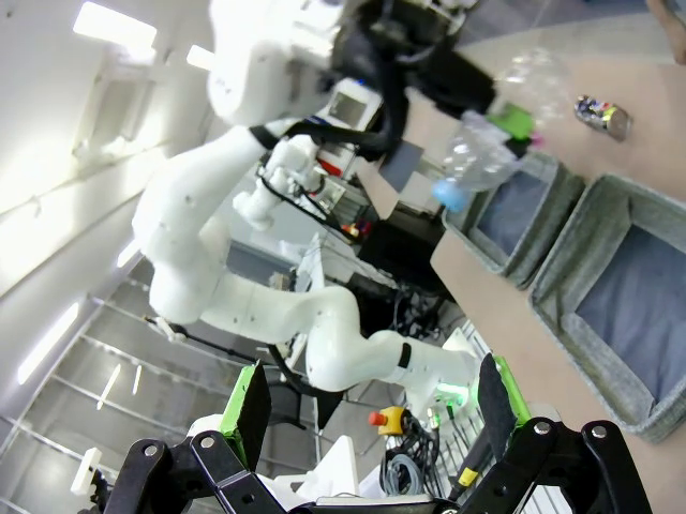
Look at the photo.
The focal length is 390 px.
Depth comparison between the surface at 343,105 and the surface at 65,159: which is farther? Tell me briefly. Farther: the surface at 343,105
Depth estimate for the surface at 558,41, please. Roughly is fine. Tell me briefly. Close to 6 feet.
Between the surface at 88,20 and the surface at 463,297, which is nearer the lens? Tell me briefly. The surface at 463,297.
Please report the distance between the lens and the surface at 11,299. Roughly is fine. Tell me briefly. The camera is 6 feet from the surface at 11,299.
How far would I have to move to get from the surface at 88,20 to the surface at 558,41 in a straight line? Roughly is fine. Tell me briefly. Approximately 9 feet.
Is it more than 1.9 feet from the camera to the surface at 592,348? No.
